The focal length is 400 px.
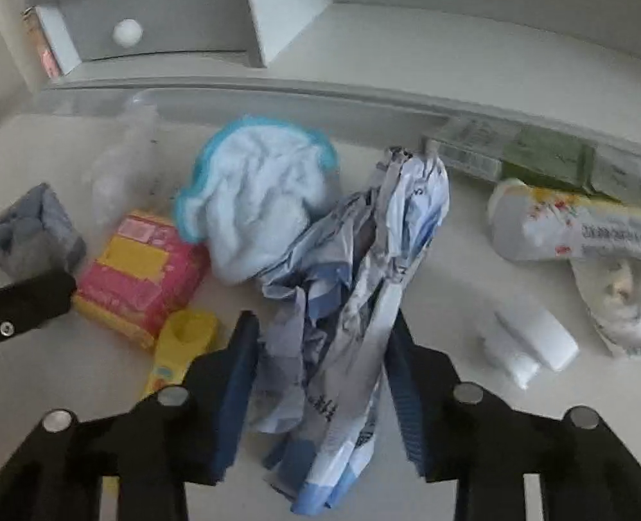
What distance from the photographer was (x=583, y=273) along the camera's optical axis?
4.83 inches

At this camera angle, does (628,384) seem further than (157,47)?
No

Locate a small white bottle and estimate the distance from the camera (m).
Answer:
(531, 338), 0.105 m

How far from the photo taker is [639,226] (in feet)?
0.360

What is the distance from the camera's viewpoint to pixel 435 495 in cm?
10.2

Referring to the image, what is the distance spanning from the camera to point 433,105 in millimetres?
210

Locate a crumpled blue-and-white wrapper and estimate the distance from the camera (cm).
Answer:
(358, 293), 11.0 cm

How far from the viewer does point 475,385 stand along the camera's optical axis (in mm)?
80

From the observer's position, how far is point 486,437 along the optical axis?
6.5cm

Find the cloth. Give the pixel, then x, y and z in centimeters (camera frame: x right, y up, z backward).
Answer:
[36, 236], at (-12.7, 0.8, -14.4)

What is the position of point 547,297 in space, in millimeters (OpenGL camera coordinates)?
(87, -16, -134)

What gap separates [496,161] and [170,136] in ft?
0.603

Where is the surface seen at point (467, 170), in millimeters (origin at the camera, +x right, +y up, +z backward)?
(63, 38, -159)

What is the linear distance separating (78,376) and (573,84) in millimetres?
333

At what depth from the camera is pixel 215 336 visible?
5.18 inches

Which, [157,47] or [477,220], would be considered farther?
[157,47]

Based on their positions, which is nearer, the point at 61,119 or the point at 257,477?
the point at 257,477

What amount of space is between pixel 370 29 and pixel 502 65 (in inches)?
4.37

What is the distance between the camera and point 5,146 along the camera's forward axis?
0.262 metres

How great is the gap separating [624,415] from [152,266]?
0.604 feet

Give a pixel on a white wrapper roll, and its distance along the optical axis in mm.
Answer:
(608, 229), 117 mm
